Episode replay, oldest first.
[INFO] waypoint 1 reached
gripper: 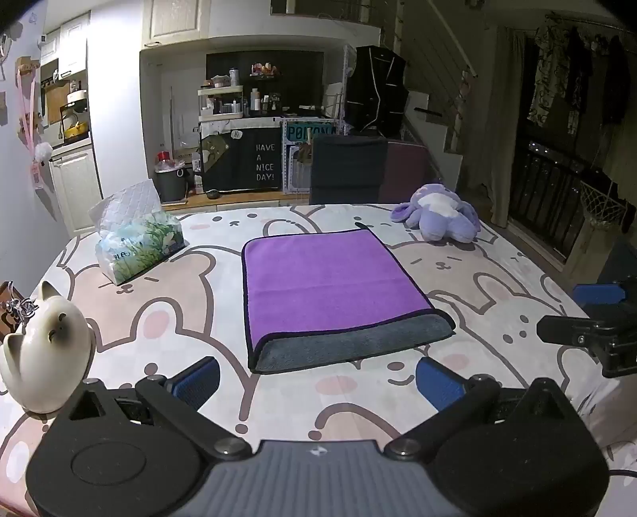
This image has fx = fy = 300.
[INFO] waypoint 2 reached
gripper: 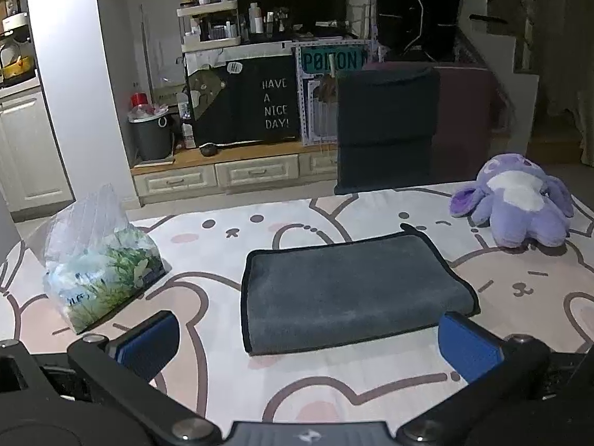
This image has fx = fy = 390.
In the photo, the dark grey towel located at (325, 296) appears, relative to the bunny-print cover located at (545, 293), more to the left.
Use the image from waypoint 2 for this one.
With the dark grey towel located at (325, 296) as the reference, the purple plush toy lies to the right in the picture.
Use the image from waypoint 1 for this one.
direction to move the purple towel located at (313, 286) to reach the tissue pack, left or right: left
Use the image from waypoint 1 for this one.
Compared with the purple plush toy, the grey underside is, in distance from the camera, closer.
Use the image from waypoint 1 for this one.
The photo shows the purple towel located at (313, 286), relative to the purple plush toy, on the left.
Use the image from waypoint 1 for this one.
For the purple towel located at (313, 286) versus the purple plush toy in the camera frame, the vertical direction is down.
